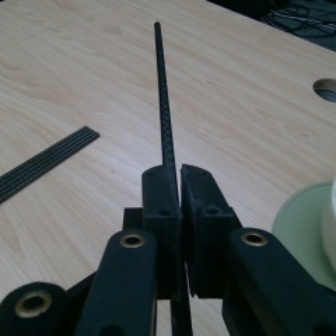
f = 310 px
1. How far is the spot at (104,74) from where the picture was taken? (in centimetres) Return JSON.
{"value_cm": 40.6}
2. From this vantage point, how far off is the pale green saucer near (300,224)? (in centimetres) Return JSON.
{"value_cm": 27.3}
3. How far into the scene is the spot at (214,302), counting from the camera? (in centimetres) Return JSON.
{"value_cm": 23.3}
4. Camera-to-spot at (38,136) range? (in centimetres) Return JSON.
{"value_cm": 33.2}
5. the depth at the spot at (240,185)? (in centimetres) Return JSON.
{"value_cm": 30.2}
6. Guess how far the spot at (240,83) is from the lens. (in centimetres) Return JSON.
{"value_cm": 40.1}
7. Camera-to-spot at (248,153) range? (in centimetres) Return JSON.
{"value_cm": 32.7}
